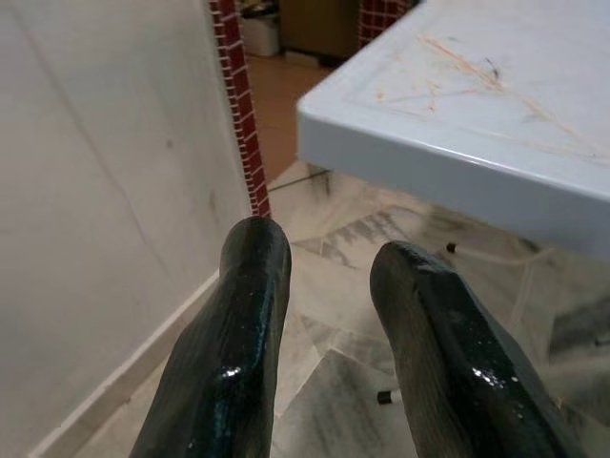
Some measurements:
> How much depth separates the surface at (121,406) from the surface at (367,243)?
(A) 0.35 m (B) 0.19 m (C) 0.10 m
(A)
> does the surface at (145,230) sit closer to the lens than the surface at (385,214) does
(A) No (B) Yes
(B)
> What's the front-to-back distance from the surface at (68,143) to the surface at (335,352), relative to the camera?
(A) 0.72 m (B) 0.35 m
(B)
